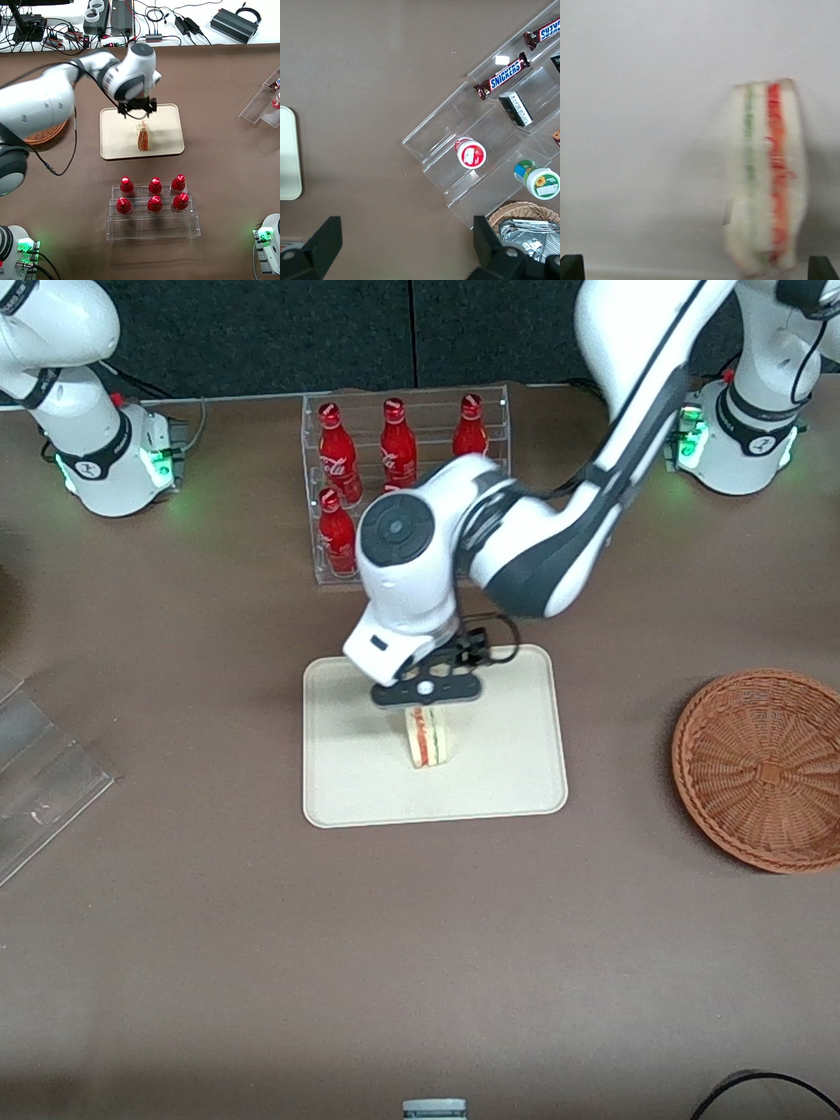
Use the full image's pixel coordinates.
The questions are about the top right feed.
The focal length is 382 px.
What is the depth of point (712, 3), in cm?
29.3
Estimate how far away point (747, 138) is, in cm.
28.3
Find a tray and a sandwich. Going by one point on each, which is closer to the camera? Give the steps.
Tray: at (606, 93), depth ≈ 31.3 cm
Sandwich: at (764, 183), depth ≈ 27.2 cm
Comparison: 27.2 < 31.3
Closer to the camera: sandwich
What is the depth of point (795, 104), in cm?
29.2
